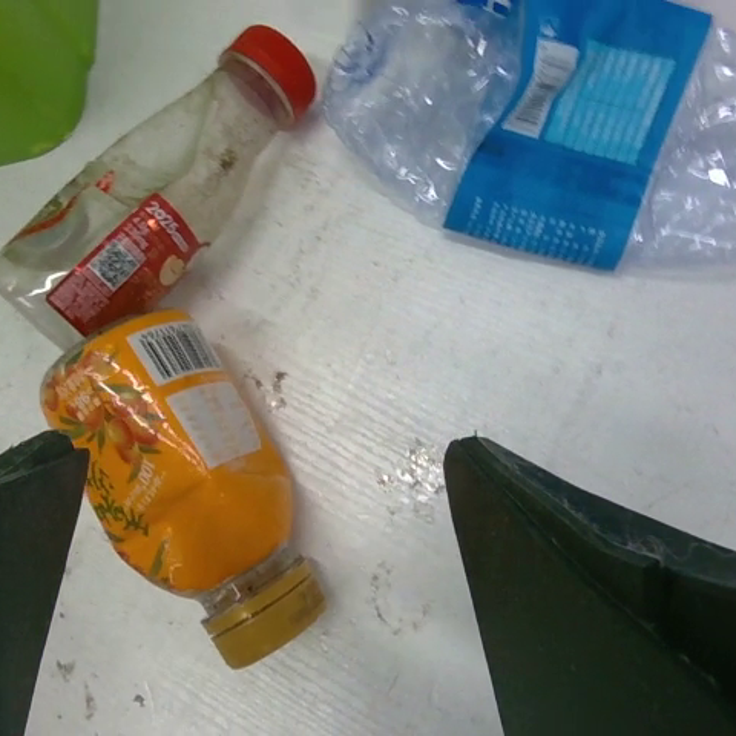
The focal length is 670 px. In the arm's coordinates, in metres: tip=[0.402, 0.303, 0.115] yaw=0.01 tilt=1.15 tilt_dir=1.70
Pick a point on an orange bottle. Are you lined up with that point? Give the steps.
Orange bottle: at (187, 479)
Spot straight below the gripper: (337, 489)
Error right in the image ≈ -0.037 m
Error up in the image ≈ -0.002 m
Image right, in the arm's axes = (cos(yaw), sin(yaw)) = (cos(0.01), sin(0.01)) = (1.000, 0.010)
Image up, in the arm's axes = (-sin(yaw), cos(yaw)) = (-0.010, 1.000)
Move = error right · image right + error up · image up = -0.037 · (1.000, 0.010) + (-0.002) · (-0.010, 1.000) = (-0.037, -0.002) m
Goal = tip + move = (0.402, 0.303) + (-0.037, -0.002) = (0.365, 0.301) m
Distance to move = √((-0.037)² + (-0.002)²) = 0.037 m
Lined up (within 0.02 m)? 0.037 ≥ 0.02, so no
